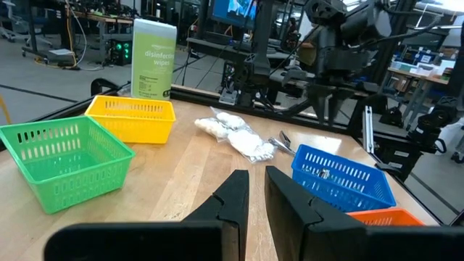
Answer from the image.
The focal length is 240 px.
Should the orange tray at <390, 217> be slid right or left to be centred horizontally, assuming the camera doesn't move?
left
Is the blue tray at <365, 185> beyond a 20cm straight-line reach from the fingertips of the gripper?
Yes.
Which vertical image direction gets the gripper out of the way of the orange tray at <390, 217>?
up
